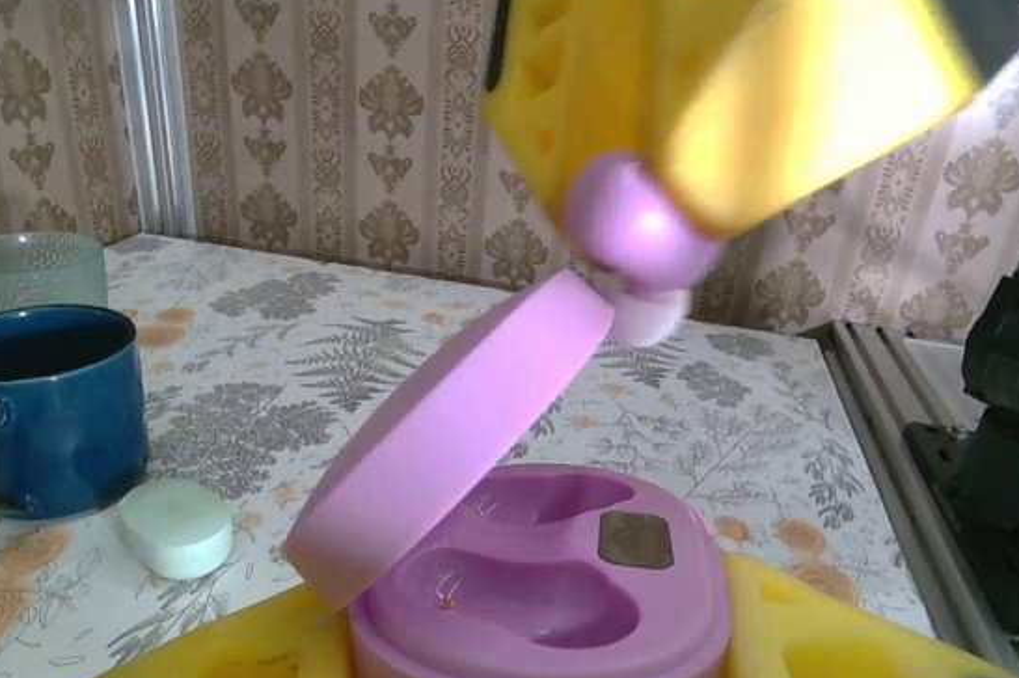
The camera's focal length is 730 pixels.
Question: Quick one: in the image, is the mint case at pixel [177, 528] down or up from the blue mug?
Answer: Down.

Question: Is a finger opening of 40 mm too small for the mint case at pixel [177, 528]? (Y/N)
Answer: Y.

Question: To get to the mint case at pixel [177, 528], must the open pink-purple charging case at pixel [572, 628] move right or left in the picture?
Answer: Left.

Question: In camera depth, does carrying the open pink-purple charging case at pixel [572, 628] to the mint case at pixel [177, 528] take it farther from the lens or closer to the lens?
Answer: Farther.

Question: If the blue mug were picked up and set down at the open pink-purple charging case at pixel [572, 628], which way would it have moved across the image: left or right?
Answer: Right.

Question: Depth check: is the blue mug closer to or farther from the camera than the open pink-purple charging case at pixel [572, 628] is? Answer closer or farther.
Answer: Farther.

